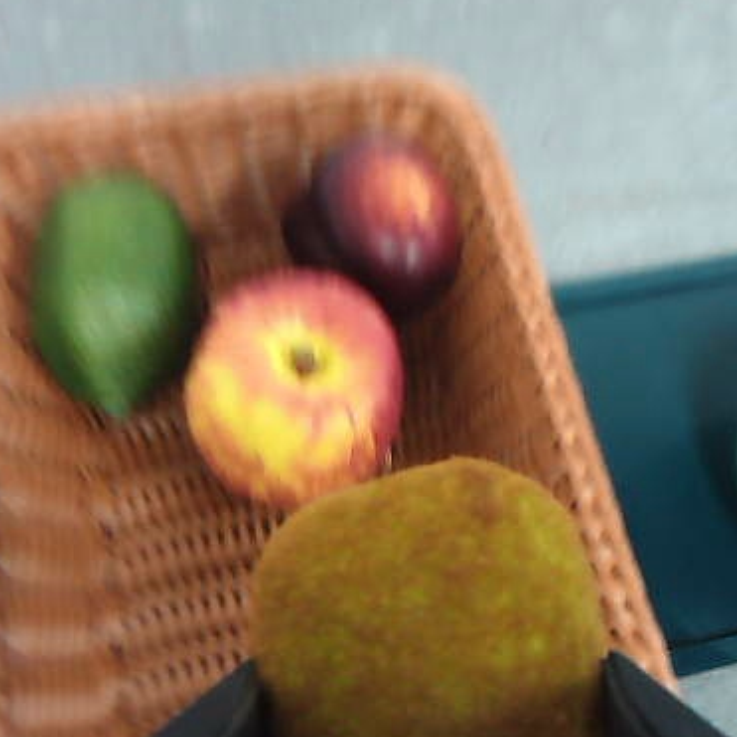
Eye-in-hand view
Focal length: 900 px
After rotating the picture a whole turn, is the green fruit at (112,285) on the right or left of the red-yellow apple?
left
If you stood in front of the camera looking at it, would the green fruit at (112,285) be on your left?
no
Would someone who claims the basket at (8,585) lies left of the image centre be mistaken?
no
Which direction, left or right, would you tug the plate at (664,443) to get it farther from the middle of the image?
right
